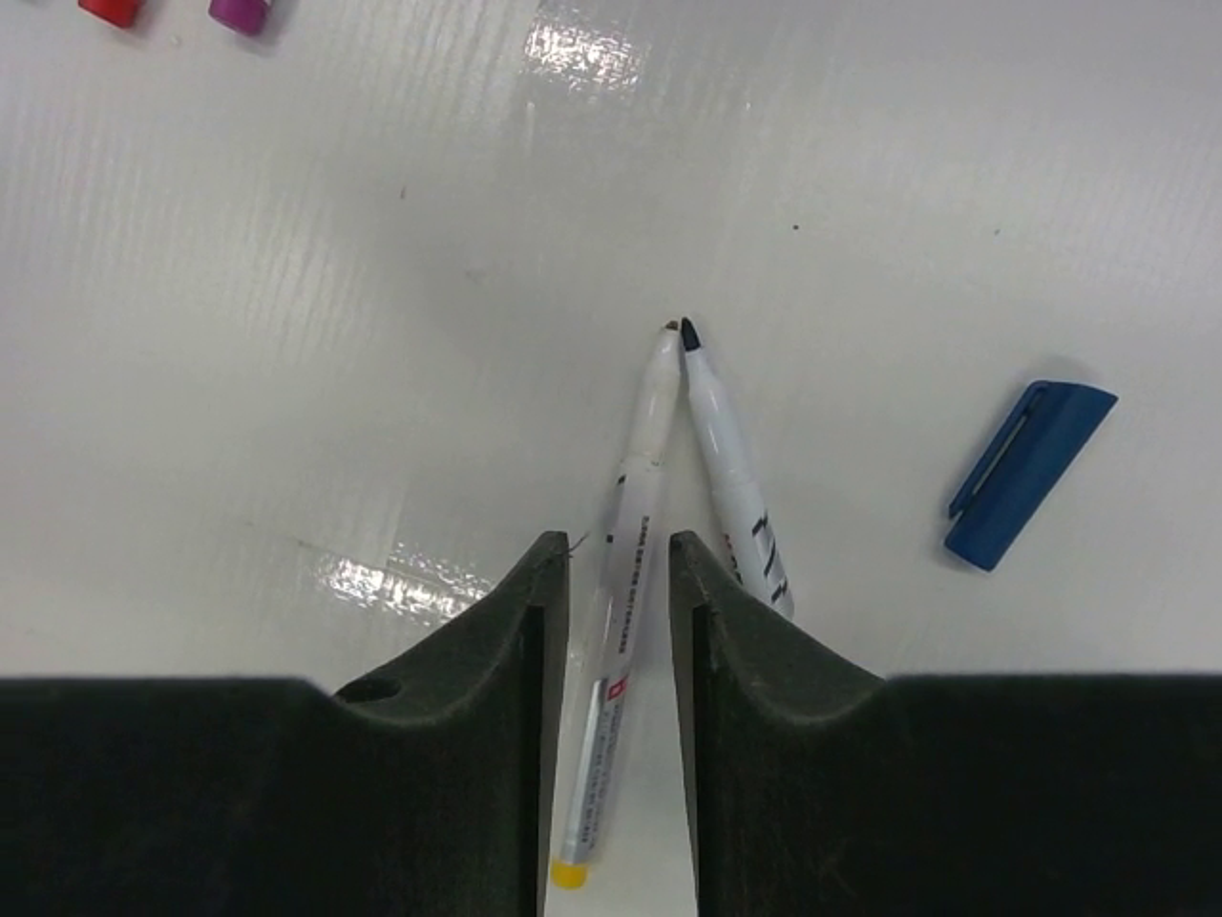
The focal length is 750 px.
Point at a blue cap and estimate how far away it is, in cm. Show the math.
Position in the image: (1054, 419)
Opposite edges: (956, 552), (1079, 384)
Size in pixels = √((1079 - 956)² + (552 - 384)²) = 208 px
True size ≈ 4.0 cm
Distance = focal length · true size / size in pixels = 750 · 4.0 / 208 = 14.4 cm
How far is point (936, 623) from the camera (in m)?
0.161
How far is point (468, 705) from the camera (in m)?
0.065
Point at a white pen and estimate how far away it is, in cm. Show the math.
Position in the image: (634, 533)
Opposite edges: (594, 601), (640, 609)
Size in pixels = √((640 - 594)² + (609 - 601)²) = 47 px
True size ≈ 1.0 cm
Distance = focal length · true size / size in pixels = 750 · 1.0 / 47 = 16.0 cm
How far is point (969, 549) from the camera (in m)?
0.151
